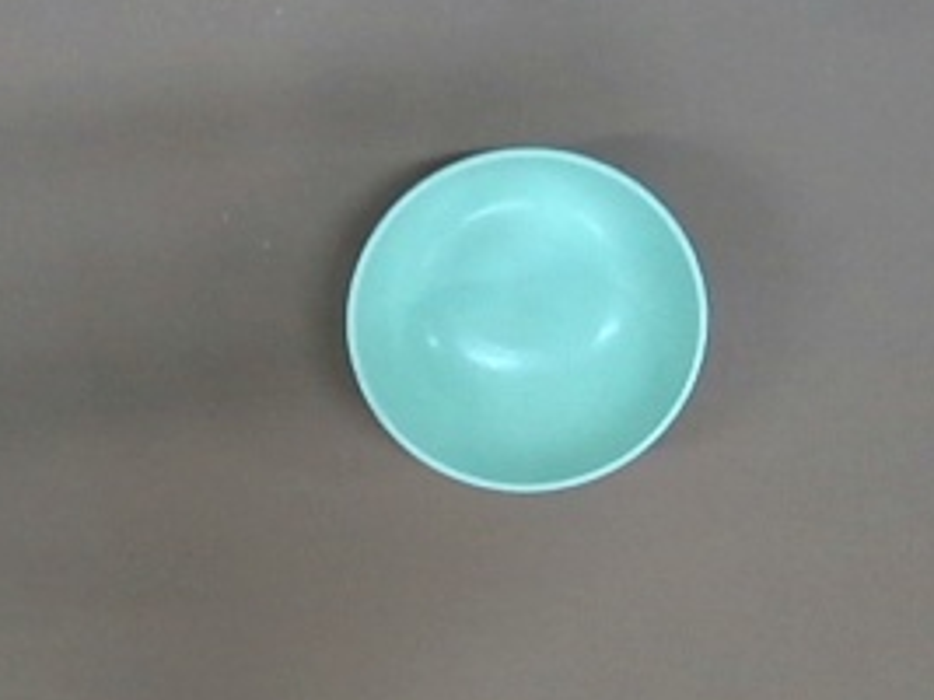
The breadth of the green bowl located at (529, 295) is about 13.6 centimetres.
